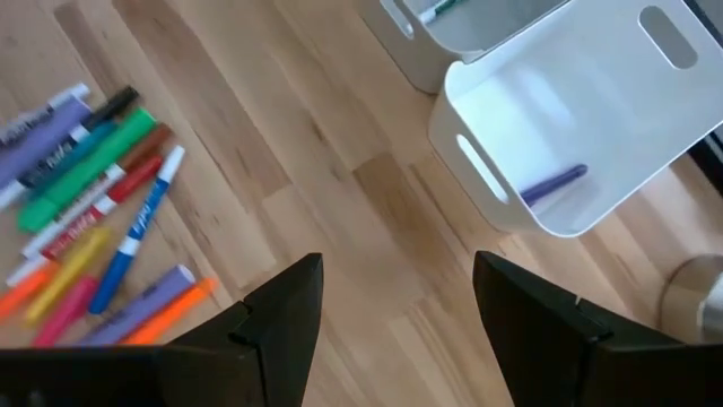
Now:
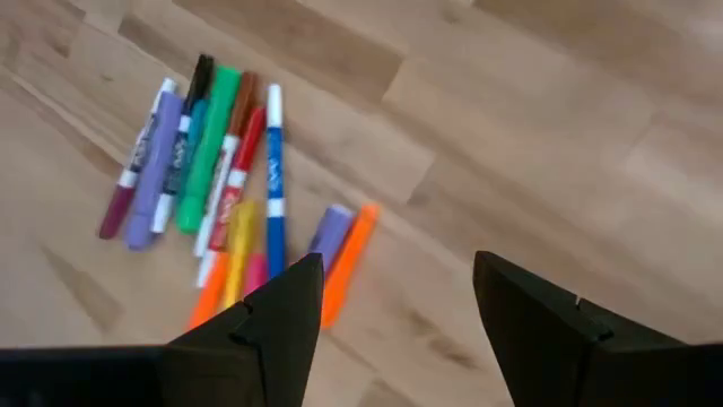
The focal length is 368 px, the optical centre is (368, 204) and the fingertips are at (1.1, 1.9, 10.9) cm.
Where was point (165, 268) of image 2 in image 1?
out of view
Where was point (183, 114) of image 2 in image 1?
[82, 125]
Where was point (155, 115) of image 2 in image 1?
[52, 110]
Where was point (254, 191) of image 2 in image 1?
[116, 223]
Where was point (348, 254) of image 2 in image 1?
[173, 312]
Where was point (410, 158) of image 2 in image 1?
[258, 255]
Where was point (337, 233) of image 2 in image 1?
[173, 290]
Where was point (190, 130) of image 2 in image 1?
[81, 142]
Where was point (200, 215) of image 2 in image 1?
[49, 219]
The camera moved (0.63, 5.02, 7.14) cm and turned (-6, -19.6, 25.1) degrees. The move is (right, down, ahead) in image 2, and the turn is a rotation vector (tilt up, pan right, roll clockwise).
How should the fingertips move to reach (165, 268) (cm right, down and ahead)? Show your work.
Same point in image 1: out of view, so can't triangulate
Depth by eye ≈ 28.1 cm
Right of the camera ≈ -15.7 cm
Down from the camera ≈ 4.9 cm
Offset = (right, down, depth) - fingertips = (-15.7, 4.9, 28.1) - (1.1, 1.9, 10.9) = (-16.8, 3.0, 17.2) cm
Between the fingers? no
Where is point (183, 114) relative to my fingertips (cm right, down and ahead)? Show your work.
Same point in image 1: (82, 125)
Lens distortion: small
With the camera's turn undone = (82, 125) rotated by (6, 19.6, -25.1) degrees = (230, 187)
Disparity in y = 187 - 114 = 73 px
Pixels from centre = 187 - 204 = -17 px
Depth = (focal length × move down - pixels from centre × move ahead) / disparity = (368 × 5.02 - (-17) × 7.14) / 73 = (1847.36 - (-121.38)) / 73 = 1968.74 / 73 = 27.0 cm
Right of the camera = (x - centre x) × depth / focal length = (183 - 368) × 27.0 / 368 = -13.6 cm
Down from the camera = (y - centre y) × depth / focal length = (114 - 204) × 27.0 / 368 = -6.6 cm
Offset = (right, down, depth) - fingertips = (-13.6, -6.6, 27.0) - (1.1, 1.9, 10.9) = (-14.7, -8.5, 16.1) cm
Between the fingers? no
